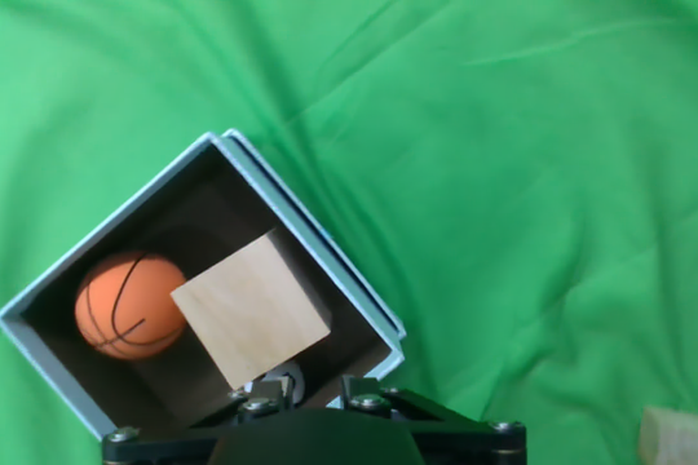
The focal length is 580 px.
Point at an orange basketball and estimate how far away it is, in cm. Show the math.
Position in the image: (129, 315)
Endpoints: (130, 253), (130, 359)
Apparent size = 359 - 253 = 106 px
Actual size ≈ 5.6 cm
Depth = focal length · actual size / apparent size = 580 · 5.6 / 106 = 30.6 cm
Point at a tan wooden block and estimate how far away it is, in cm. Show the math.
Position in the image: (250, 304)
Endpoints: (202, 342), (305, 279)
Apparent size = √((305 - 202)² + (342 - 279)²) = 121 px
Actual size ≈ 6.2 cm
Depth = focal length · actual size / apparent size = 580 · 6.2 / 121 = 29.7 cm
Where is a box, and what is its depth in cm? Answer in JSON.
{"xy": [215, 199], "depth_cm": 35.5}
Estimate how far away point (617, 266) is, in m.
0.343
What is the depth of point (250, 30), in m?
0.350
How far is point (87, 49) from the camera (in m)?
0.358
